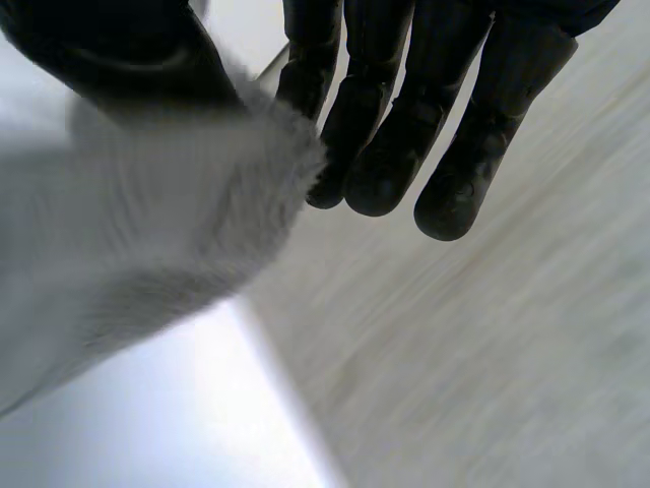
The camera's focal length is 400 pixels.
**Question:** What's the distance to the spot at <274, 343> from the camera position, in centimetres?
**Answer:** 67.0 centimetres.

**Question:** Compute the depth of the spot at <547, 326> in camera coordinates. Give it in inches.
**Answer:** 18.8 inches.

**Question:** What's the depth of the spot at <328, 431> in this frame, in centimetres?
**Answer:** 58.2 centimetres.

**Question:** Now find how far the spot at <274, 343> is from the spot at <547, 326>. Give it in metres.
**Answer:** 0.406 metres.

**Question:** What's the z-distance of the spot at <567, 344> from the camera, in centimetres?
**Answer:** 46.2 centimetres.

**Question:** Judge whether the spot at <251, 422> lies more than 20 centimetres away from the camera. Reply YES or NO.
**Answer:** YES.

